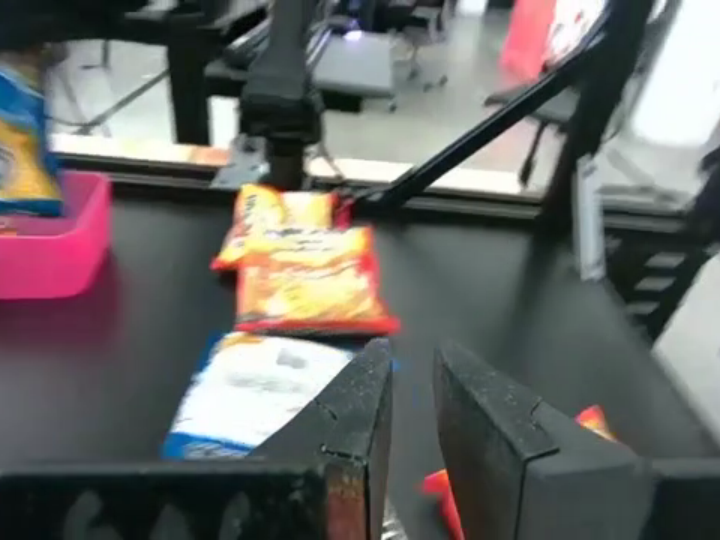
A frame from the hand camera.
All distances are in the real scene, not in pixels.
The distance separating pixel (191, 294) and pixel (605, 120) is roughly 49.5 cm.
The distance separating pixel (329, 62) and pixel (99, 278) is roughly 77.2 cm.
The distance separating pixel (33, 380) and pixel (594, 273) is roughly 55.4 cm.
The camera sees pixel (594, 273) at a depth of 55.8 cm.
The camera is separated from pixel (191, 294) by 45.0 cm.
